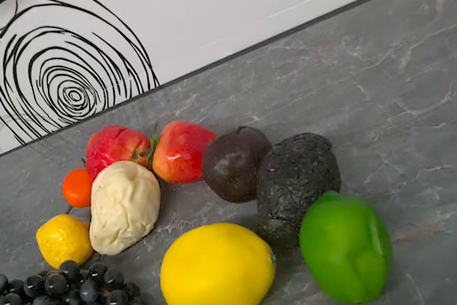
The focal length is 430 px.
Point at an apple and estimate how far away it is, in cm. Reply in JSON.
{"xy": [182, 142], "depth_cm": 40.4}
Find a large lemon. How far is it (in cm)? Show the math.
Pixel: (216, 272)
Opposite edges: (162, 291), (272, 254)
Size in the image = √((272 - 162)² + (291 - 254)²) = 116 px
Physical size ≈ 8.0 cm
Distance from the camera = focal length × physical size / size in the image = 430 × 8.0 / 116 = 29.7 cm
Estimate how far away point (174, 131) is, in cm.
41.2
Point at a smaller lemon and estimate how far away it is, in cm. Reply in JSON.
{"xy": [64, 243], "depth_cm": 42.1}
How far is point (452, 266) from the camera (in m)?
0.26
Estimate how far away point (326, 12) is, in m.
0.50
